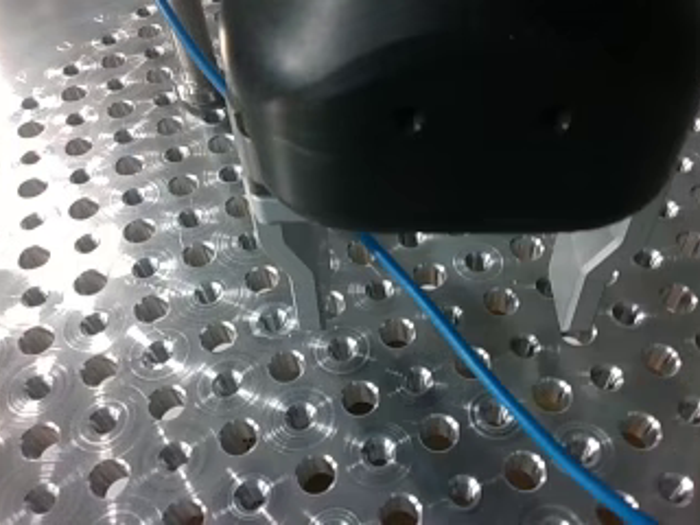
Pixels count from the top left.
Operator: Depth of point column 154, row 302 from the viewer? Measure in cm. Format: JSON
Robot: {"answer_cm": 17.8}
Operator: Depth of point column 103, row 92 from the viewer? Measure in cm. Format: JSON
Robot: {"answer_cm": 23.4}
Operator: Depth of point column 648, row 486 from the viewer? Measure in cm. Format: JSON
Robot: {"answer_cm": 13.7}
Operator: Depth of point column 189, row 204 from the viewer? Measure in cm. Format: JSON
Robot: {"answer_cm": 19.8}
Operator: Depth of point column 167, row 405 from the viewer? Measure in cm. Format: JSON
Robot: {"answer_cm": 15.9}
